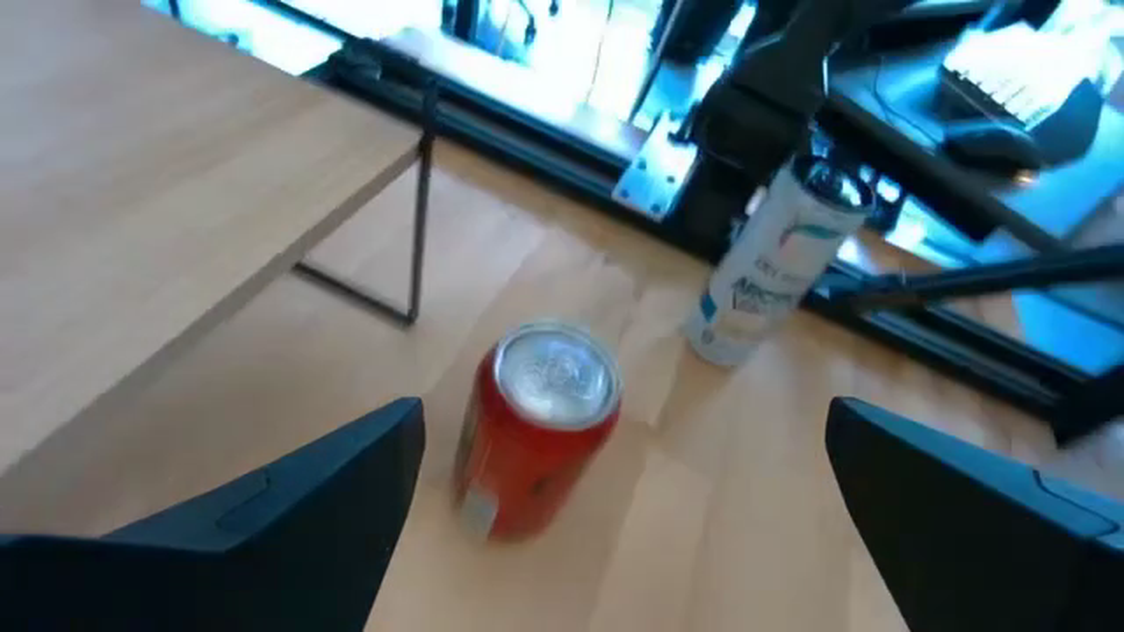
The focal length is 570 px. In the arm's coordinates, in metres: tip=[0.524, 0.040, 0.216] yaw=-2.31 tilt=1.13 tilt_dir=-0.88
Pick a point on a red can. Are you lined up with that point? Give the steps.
Red can: at (545, 404)
Where the gripper would land if lowered vertically: below the picture
Error right in the picture ≈ 0.008 m
Error up in the picture ≈ 0.070 m
Picture right, in the arm's axes = (cos(yaw), sin(yaw)) = (cos(-2.31), sin(-2.31)) = (-0.674, -0.739)
Picture up, in the arm's axes = (-sin(yaw), cos(yaw)) = (0.739, -0.674)
Move = error right * picture right + error up * picture up = 0.008 * (-0.674, -0.739) + 0.070 * (0.739, -0.674) = (0.046, -0.053) m
Target = tip + move = (0.524, 0.040) + (0.046, -0.053) = (0.570, -0.013) m
Length of the move = sqrt(0.046^2 + (-0.053)^2) = 0.070 m
Lined up (within 0.02 m)? 0.070 >= 0.02, so no
